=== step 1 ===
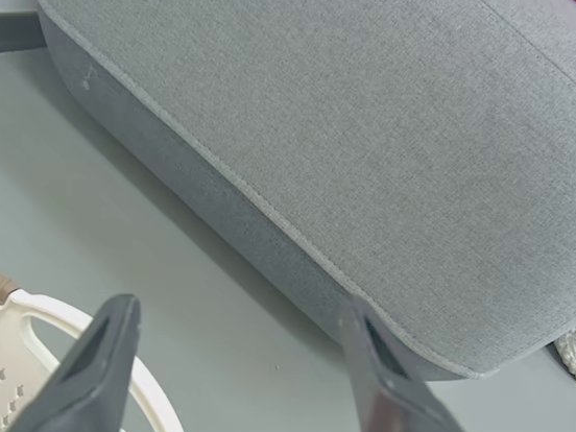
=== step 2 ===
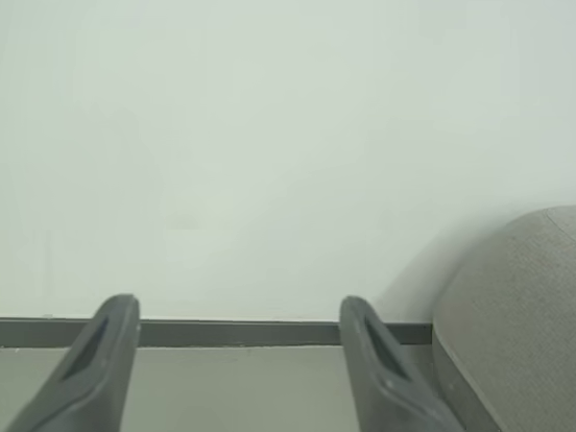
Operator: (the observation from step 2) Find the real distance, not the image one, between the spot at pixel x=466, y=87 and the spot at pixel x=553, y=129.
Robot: 154 millimetres
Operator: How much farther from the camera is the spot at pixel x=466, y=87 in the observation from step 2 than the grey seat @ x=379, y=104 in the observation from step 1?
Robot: 231 millimetres
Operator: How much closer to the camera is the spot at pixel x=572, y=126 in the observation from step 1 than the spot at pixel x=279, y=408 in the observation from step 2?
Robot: 308 millimetres
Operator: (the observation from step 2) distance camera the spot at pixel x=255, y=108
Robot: 542 millimetres
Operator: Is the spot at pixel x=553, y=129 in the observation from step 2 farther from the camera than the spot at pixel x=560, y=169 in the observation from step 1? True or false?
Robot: true
